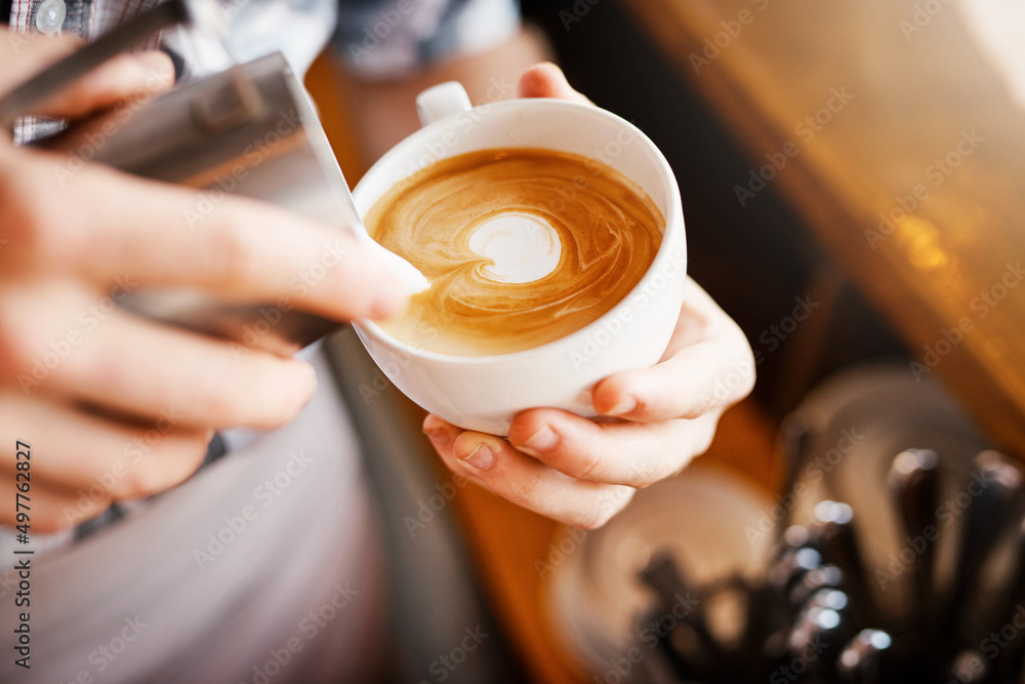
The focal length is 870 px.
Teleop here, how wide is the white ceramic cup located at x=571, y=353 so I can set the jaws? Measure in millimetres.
99 millimetres.
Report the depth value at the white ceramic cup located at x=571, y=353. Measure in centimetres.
24 centimetres.
